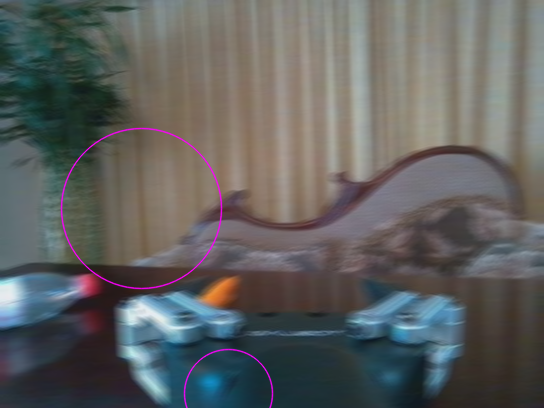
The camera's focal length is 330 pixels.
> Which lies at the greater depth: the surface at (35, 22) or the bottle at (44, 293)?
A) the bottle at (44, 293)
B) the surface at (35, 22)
B
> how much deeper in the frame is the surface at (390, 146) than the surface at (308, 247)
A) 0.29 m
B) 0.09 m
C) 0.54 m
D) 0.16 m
C
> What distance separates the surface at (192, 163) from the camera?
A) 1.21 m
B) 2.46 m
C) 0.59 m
B
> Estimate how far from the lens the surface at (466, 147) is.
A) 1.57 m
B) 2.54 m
A
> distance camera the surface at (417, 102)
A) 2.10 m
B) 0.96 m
A
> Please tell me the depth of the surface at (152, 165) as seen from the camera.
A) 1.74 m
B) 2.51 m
B
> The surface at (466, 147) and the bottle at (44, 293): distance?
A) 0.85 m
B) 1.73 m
B
